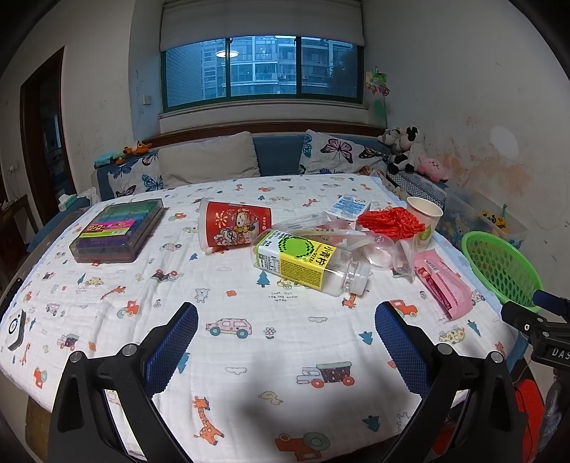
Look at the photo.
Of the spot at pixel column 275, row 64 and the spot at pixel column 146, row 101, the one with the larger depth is the spot at pixel column 275, row 64.
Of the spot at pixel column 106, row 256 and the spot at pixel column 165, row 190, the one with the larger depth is the spot at pixel column 165, row 190.
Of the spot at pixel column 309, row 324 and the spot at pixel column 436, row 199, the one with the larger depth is the spot at pixel column 436, row 199.
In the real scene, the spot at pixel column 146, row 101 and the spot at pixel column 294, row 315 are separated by two hundred three centimetres, point to point.
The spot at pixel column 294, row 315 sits twenty-five centimetres from the camera.
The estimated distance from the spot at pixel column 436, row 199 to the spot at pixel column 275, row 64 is one hundred eighty-eight centimetres.
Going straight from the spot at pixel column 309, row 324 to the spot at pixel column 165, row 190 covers sixty-four centimetres.
